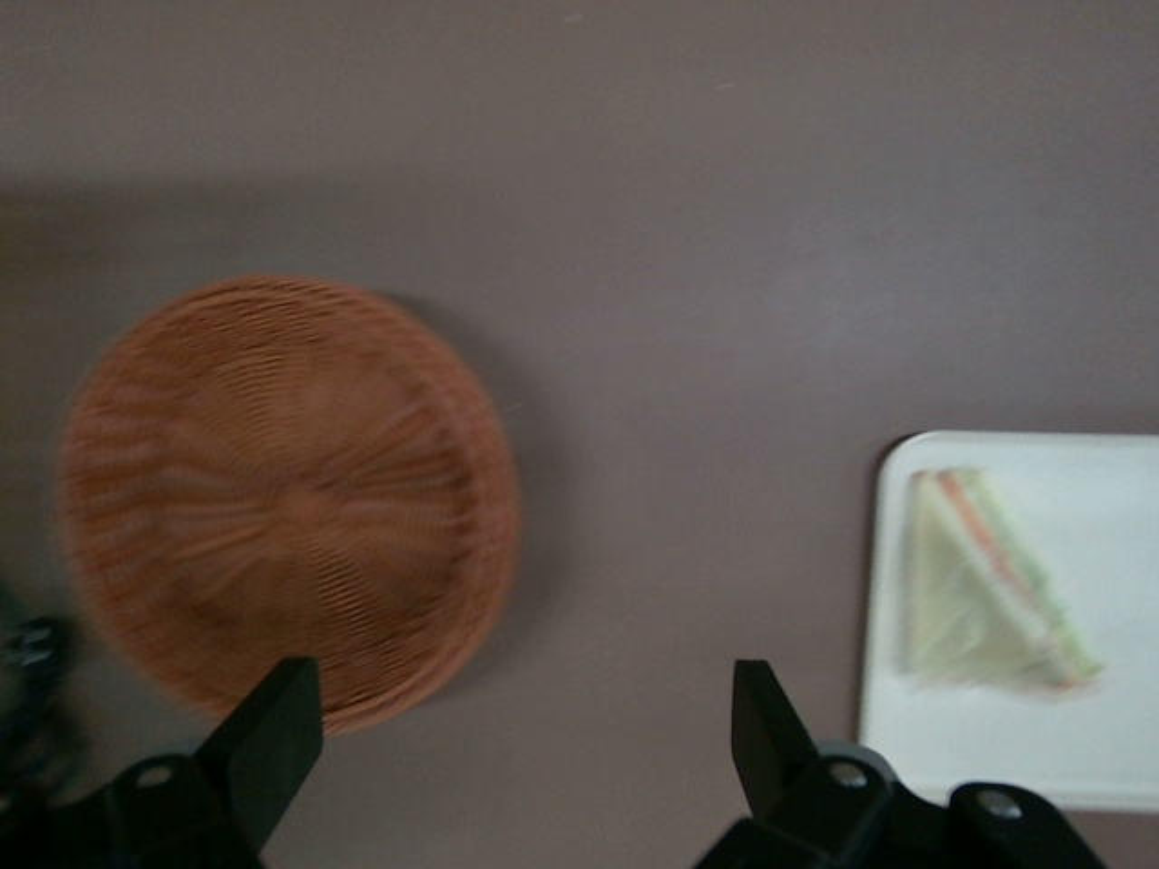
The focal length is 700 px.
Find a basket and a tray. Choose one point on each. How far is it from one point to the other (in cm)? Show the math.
Basket: at (290, 491), depth ≈ 47.9 cm
Tray: at (1089, 761), depth ≈ 49.6 cm
Gap in the image plane ≈ 59.1 cm
Depth gap = 49.6 - 47.9 = 1.7 cm
Straight-line distance = √(gap in the image plane² + depth gap²) = √(59.1² + 1.7²) = 59.1 cm
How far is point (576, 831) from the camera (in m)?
0.514
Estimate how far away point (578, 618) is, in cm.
49.6
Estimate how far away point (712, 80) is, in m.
0.454
